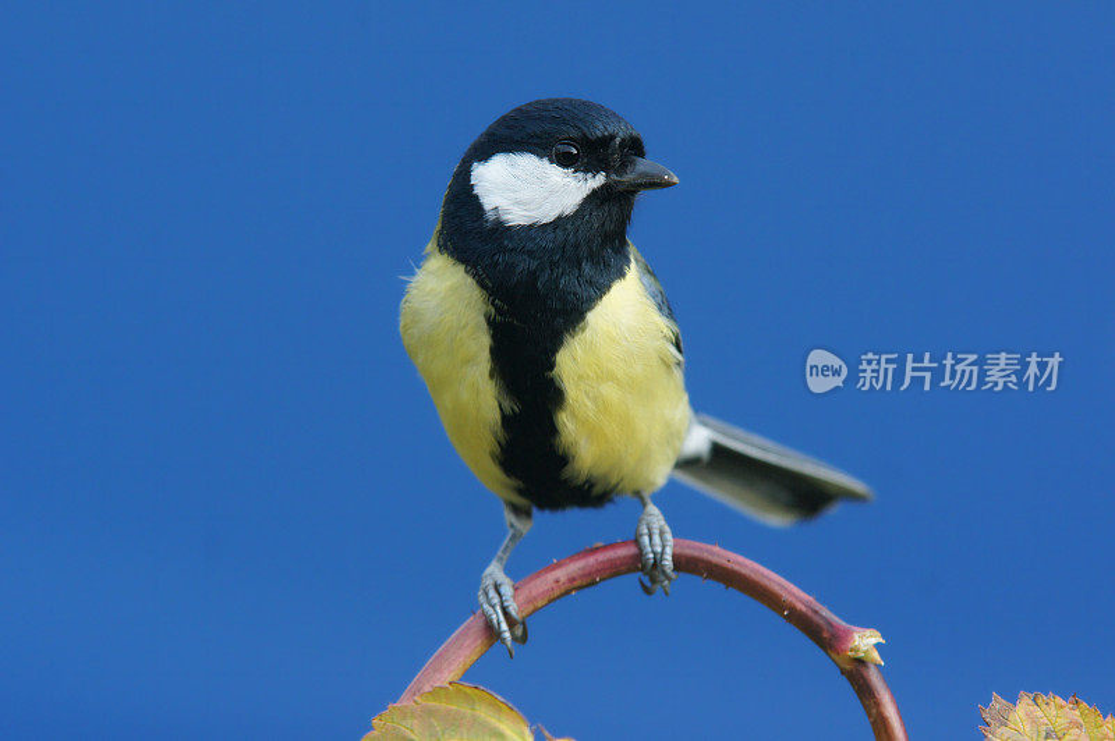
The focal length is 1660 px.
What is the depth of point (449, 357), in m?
0.303
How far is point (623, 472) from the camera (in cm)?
32.0
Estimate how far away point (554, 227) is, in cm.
29.1
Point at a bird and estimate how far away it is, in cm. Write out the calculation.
Position in the image: (576, 348)
Endpoints: (480, 135), (668, 591)
Apparent size = √((668 - 480)² + (591 - 135)²) = 493 px
True size ≈ 8.9 cm
Depth = focal length × true size / apparent size = 1660 × 8.9 / 493 = 30.0 cm
